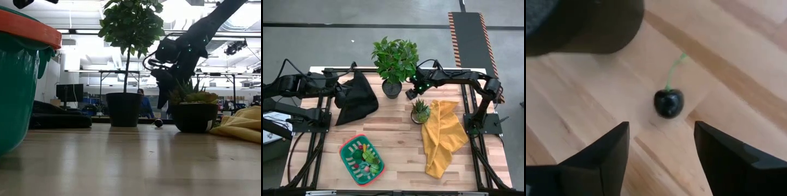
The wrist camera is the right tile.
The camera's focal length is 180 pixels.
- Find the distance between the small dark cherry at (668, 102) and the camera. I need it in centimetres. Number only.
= 13.7
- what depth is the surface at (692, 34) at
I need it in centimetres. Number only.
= 15.0
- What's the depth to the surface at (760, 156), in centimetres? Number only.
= 6.4
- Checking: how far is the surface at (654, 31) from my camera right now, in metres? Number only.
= 0.159
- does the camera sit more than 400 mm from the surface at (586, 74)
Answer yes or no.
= No.
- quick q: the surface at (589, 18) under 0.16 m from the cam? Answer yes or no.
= Yes.
